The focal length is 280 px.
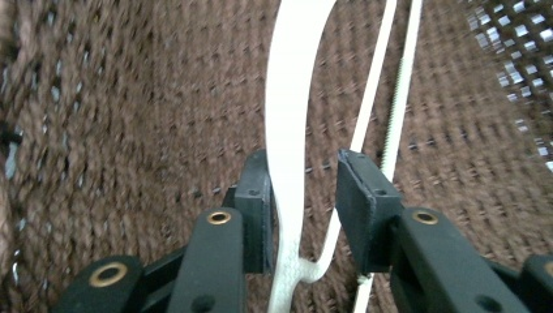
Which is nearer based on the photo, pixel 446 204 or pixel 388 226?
pixel 388 226

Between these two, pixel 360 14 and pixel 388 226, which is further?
pixel 360 14

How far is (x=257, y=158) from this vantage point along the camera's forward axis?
10.0 cm

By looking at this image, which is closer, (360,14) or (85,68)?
(85,68)

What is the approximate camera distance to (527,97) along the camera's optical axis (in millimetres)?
194

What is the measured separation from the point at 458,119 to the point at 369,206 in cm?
16.3

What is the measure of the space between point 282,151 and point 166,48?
0.175 meters

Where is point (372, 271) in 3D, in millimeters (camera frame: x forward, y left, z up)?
(78, -27, -32)

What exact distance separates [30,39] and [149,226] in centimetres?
10.2

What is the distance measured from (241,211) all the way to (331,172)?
0.394 feet

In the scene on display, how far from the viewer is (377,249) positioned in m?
0.076

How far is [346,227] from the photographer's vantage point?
0.091m

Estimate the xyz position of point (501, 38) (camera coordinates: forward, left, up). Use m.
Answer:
(0.206, -0.165, 0.087)

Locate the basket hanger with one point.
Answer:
(291, 131)

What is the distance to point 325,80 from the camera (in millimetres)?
206

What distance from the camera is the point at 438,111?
0.197 metres

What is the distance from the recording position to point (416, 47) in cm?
21.3

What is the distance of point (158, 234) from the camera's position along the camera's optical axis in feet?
0.551
